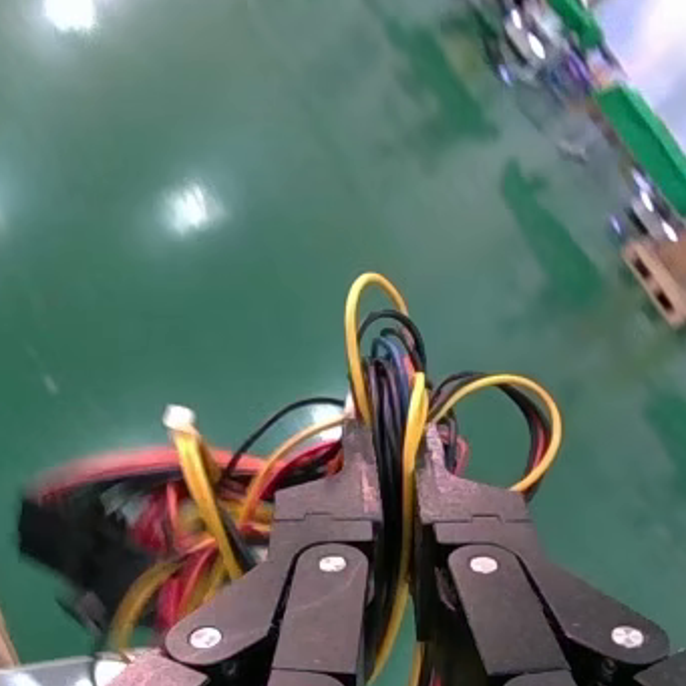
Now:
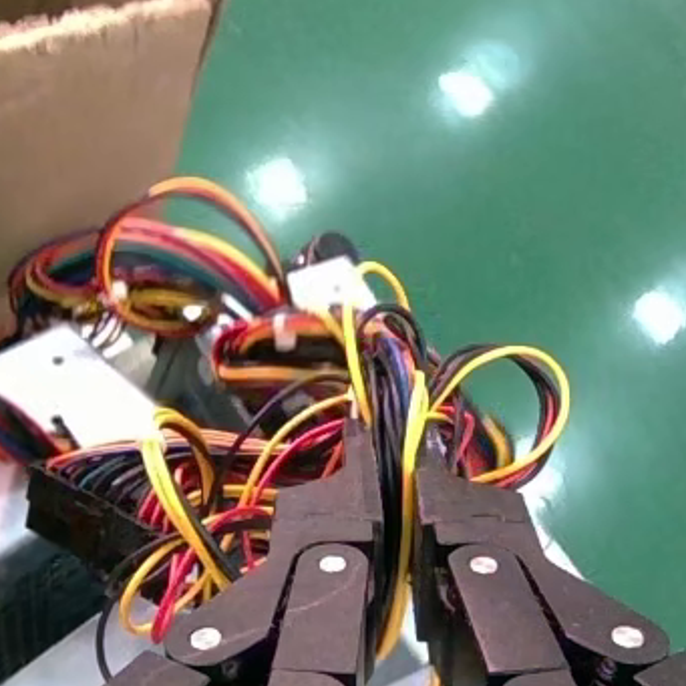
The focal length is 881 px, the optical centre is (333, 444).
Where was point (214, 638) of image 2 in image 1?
on the gripper
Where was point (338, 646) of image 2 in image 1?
on the gripper
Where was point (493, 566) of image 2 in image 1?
on the gripper
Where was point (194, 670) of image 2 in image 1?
on the gripper
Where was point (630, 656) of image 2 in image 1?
on the gripper
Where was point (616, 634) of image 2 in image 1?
on the gripper
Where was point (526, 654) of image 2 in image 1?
on the gripper
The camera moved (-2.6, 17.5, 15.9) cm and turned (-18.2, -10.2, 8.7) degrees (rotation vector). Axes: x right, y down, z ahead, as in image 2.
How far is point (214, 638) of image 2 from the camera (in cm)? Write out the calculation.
Match in image 1: it moves with the camera, so can't triangulate
Depth: about 10.1 cm
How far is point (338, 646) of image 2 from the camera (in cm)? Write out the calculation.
Match in image 1: it moves with the camera, so can't triangulate
Depth: about 9.8 cm
